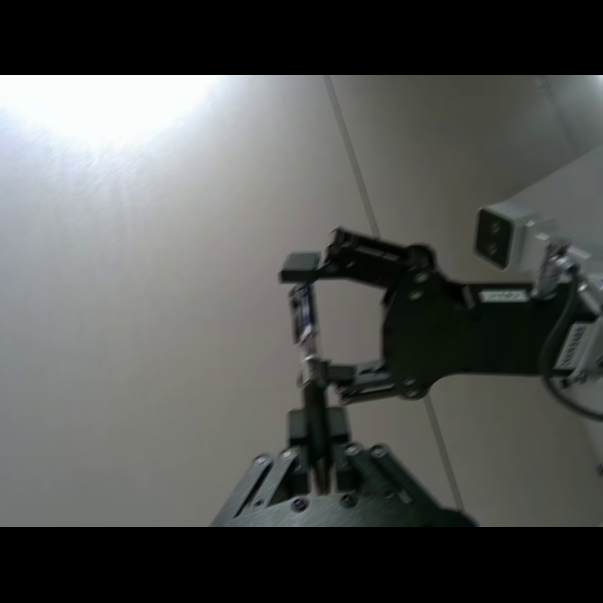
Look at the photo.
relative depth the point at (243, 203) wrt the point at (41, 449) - 19.4 centimetres
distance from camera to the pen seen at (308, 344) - 17.5 centimetres
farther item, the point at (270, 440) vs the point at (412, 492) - the point at (270, 440)
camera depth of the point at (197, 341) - 45.3 centimetres
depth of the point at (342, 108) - 70.3 centimetres
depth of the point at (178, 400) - 42.1 centimetres
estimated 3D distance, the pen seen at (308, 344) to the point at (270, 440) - 32.3 centimetres
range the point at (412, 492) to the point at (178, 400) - 35.4 centimetres
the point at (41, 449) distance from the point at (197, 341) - 18.2 centimetres
